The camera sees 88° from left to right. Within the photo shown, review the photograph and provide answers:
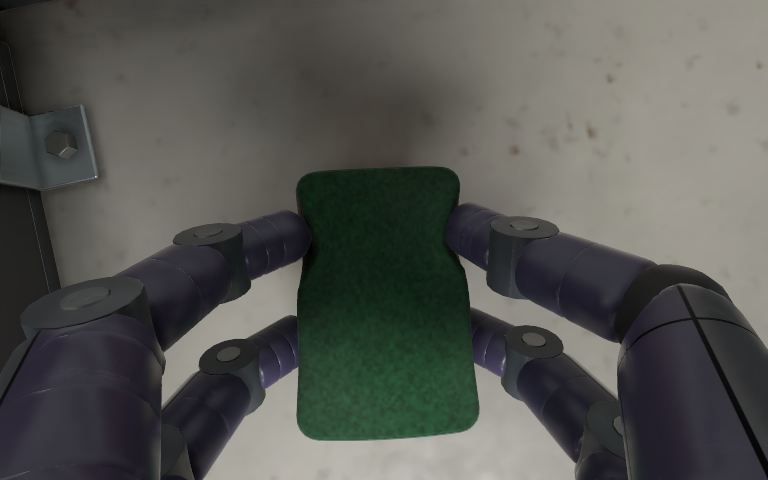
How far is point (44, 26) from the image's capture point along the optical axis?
0.21 meters

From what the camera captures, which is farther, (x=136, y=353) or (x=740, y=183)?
(x=740, y=183)

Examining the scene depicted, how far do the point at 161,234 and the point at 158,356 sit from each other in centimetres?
15.3

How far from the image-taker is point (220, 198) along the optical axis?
21.1 cm

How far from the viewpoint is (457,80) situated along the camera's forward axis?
0.21 m

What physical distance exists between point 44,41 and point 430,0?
0.21 meters

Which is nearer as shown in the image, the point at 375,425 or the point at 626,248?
the point at 375,425

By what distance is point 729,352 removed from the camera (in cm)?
5.8

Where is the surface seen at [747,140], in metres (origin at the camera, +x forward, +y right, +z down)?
(0.219, 0.201, -0.055)

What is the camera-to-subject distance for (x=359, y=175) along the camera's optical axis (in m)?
0.14

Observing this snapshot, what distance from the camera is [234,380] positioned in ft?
0.41

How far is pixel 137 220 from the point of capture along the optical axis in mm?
209

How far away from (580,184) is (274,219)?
168mm

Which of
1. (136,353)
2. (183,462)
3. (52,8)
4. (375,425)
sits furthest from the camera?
(52,8)

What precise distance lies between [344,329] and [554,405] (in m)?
0.07

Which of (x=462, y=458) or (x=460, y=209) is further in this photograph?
(x=462, y=458)

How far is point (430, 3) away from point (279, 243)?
0.546 ft

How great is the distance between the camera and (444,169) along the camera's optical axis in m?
0.14

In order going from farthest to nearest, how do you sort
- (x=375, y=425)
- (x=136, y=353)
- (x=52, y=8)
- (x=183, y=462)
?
(x=52, y=8), (x=375, y=425), (x=183, y=462), (x=136, y=353)

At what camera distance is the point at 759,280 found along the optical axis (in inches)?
8.57

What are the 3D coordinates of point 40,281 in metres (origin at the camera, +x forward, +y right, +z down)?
(0.194, -0.168, 0.020)

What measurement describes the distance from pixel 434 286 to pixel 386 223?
28mm

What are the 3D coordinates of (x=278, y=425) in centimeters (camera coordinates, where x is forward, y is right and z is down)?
(21.0, -5.6, 9.8)
